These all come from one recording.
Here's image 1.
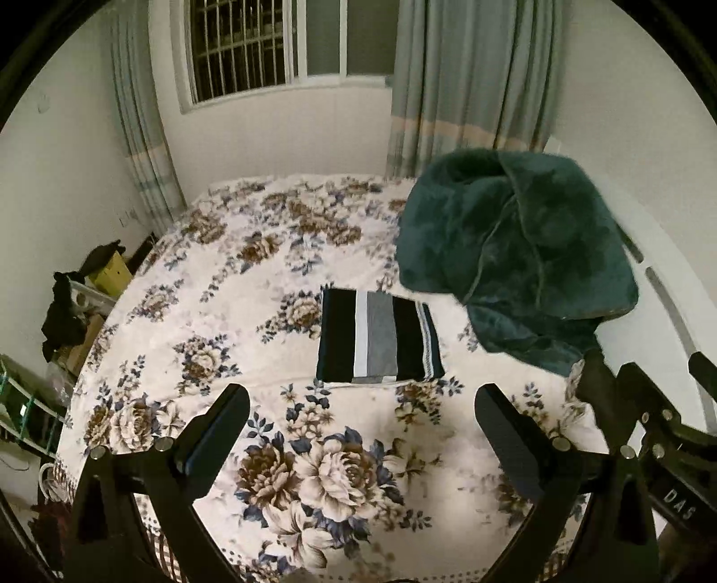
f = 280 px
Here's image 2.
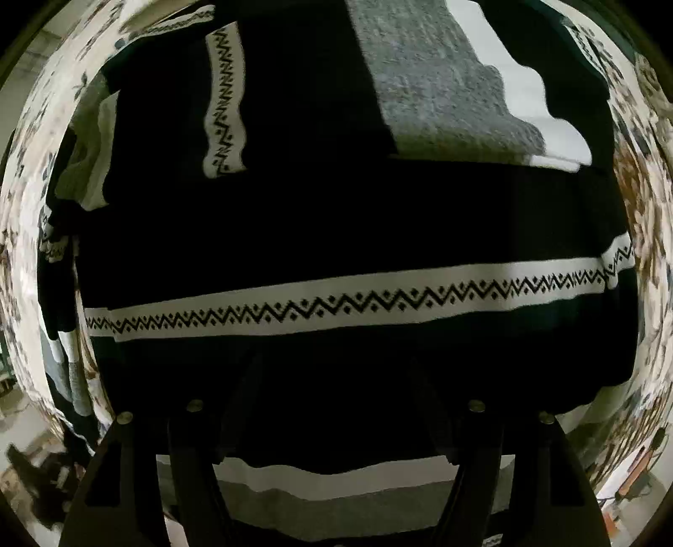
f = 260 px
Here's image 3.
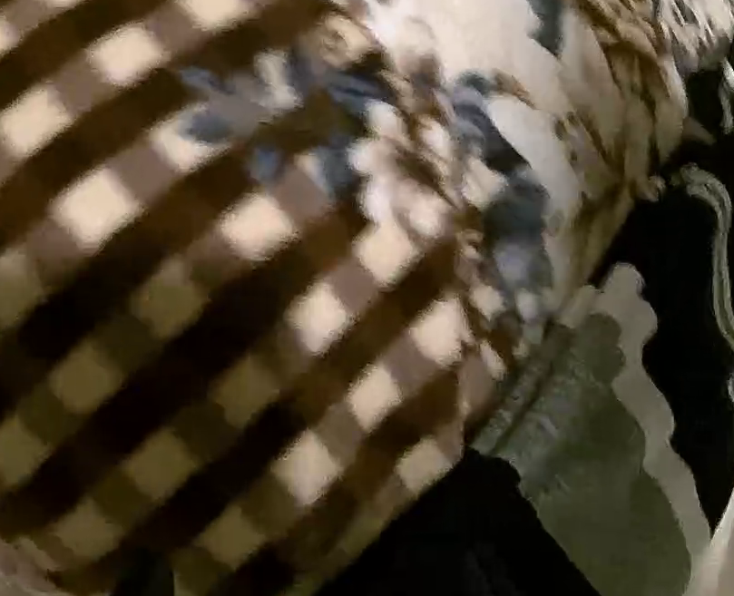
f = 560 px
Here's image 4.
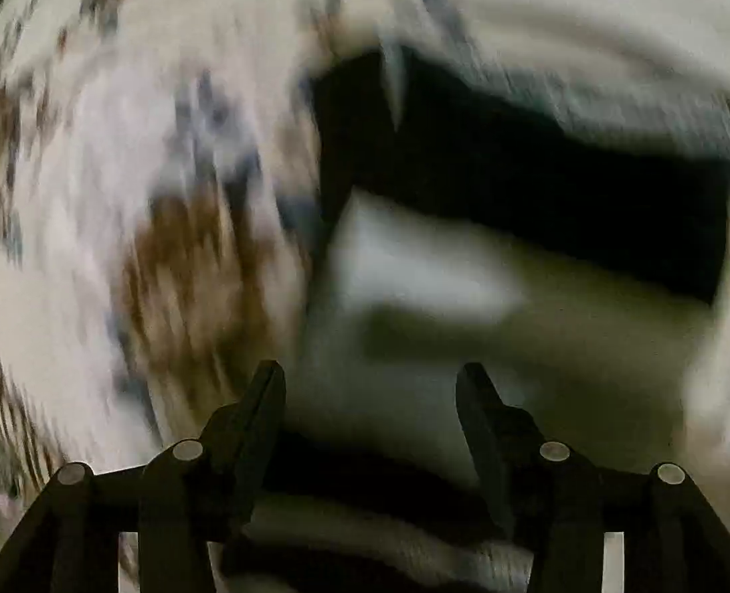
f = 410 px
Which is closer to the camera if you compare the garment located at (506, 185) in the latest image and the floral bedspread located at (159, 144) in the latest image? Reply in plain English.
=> The garment is closest.
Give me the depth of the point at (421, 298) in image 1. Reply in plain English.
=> I'd say 87.3 centimetres.
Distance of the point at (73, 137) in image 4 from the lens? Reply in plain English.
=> About 29.6 centimetres from the camera.
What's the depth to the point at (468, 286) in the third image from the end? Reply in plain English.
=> Approximately 9.8 centimetres.
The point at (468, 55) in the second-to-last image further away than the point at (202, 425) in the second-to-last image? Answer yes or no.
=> yes
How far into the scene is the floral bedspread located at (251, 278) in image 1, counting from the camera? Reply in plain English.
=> Looks like 89.0 centimetres.
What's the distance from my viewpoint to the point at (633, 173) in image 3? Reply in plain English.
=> Roughly 26.8 centimetres from the viewpoint.
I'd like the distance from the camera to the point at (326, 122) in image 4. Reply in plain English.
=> Roughly 23.6 centimetres from the viewpoint.
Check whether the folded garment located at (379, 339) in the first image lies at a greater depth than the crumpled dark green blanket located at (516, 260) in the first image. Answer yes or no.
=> no
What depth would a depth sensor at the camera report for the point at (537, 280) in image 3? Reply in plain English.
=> Somewhere near 21.0 centimetres.
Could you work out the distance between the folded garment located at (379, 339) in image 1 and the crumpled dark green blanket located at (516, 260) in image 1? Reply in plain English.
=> Around 53.0 centimetres, point to point.
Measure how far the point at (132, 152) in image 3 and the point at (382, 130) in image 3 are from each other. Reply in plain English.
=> Roughly 7.7 centimetres in a straight line.
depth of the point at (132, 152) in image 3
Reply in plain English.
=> Depth: 13.6 centimetres.
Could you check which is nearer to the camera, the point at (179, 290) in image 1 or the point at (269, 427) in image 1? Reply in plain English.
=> It's the point at (269, 427) in image 1.
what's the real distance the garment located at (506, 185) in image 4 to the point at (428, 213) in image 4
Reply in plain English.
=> About 4.5 centimetres.
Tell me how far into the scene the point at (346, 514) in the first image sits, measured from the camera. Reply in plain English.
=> About 48.2 centimetres.
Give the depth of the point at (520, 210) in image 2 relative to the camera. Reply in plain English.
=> 9.0 centimetres from the camera.
